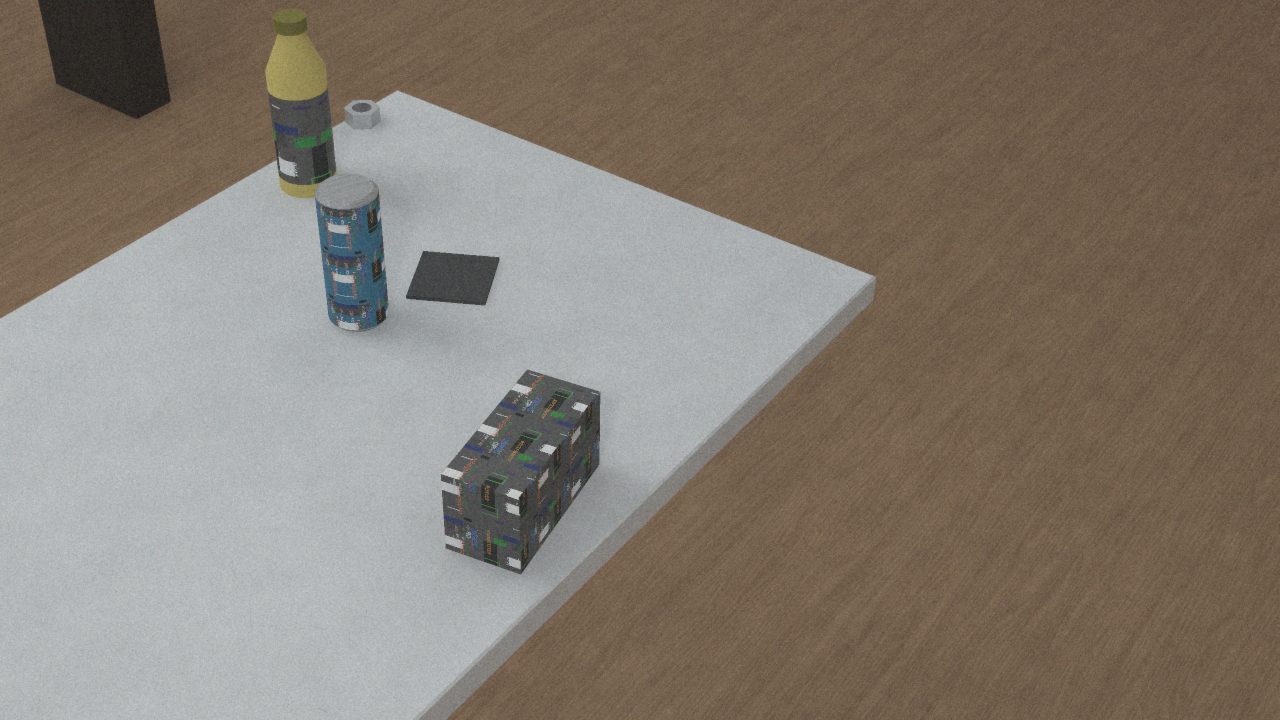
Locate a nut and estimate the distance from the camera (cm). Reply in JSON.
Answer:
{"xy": [362, 114], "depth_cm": 169.6}

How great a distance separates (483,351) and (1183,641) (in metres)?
1.248

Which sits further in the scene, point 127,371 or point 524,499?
point 127,371

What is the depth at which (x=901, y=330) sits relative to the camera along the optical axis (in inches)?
108.57

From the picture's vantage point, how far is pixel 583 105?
131.53 inches

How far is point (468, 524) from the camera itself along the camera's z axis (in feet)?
3.911

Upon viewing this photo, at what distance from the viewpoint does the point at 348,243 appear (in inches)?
53.83

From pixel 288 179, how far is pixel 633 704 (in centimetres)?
87.2

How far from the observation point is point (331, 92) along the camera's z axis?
3357mm

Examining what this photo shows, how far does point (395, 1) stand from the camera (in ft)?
12.131

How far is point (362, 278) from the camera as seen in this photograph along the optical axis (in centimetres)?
139.2

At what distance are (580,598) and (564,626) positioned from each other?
2.21 inches

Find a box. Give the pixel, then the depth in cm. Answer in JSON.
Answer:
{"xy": [521, 471], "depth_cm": 117.6}

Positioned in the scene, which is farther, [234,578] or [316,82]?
[316,82]

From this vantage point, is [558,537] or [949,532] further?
[949,532]

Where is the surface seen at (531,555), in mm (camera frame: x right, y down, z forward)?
(-80, 145, 1209)

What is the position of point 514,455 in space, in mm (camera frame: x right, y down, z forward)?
(-92, 70, 1190)

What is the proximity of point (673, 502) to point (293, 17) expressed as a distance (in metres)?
1.106

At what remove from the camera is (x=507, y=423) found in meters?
1.218
